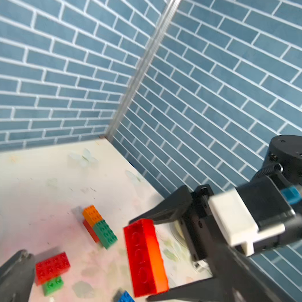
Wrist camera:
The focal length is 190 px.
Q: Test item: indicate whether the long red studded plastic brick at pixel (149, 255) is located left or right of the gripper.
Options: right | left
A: right
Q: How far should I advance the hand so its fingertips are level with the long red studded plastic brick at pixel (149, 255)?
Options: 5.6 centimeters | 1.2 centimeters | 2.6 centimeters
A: 5.6 centimeters
